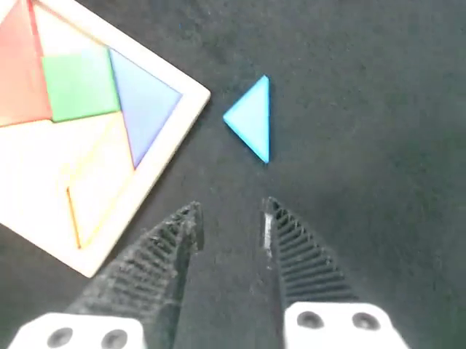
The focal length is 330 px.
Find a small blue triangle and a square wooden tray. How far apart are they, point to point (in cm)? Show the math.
Small blue triangle: at (251, 119), depth ≈ 18.6 cm
Square wooden tray: at (191, 102), depth ≈ 18.5 cm
Difference in the image plane ≈ 3.5 cm
Depth difference = 18.6 − 18.5 = 0.1 cm
Straight-line distance = √(difference in the image plane² + depth difference²) = √(3.5² + 0.1²) = 3.5 cm
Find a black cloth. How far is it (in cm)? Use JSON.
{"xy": [364, 109], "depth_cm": 19.9}
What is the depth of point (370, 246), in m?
0.197
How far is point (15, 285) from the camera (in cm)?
18.0
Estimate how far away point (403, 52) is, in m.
0.202
